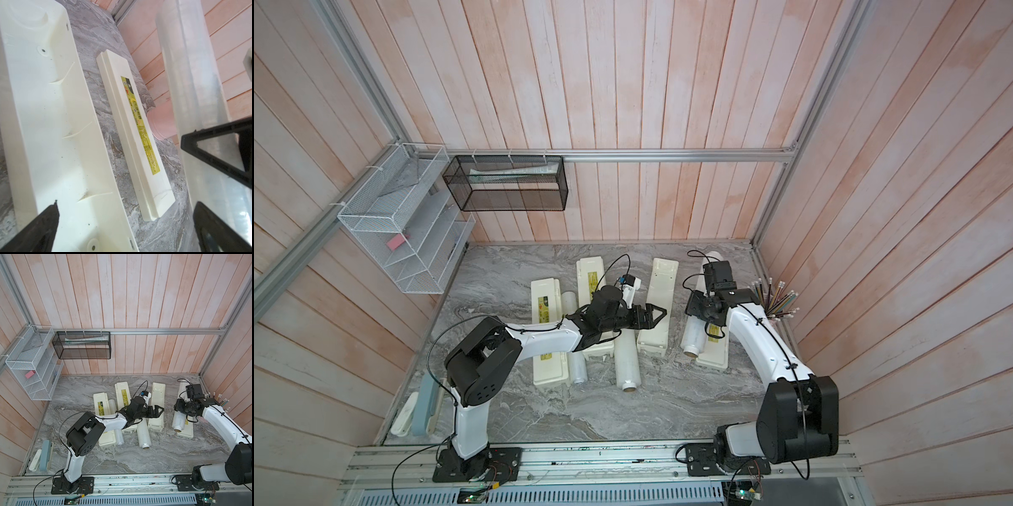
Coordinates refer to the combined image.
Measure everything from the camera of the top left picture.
Could you tell me how long the labelled cream dispenser at (137, 130) is in the real world?
(1) 12.9 inches
(2) 21.1 inches
(3) 56.2 inches
(4) 34.4 inches
1
Which is the far one, the labelled cream dispenser at (137, 130) or the translucent plastic wrap roll at (195, 87)?
(1) the translucent plastic wrap roll
(2) the labelled cream dispenser
2
